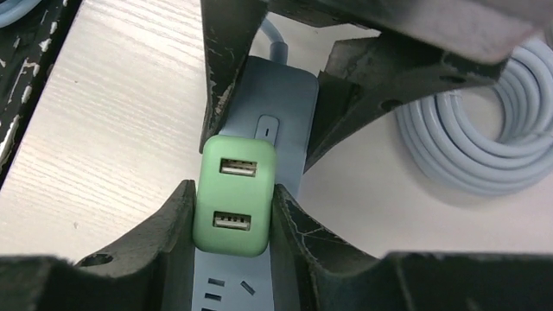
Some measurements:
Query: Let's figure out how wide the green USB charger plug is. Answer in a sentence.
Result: Width-wise, the green USB charger plug comes in at 2.4 cm.
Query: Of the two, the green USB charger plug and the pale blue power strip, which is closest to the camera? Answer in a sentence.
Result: In this photo, of the green USB charger plug and the pale blue power strip, the one closer to the camera is the green USB charger plug.
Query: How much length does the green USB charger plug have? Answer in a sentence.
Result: The longest side of the green USB charger plug is approximately 3.9 cm.
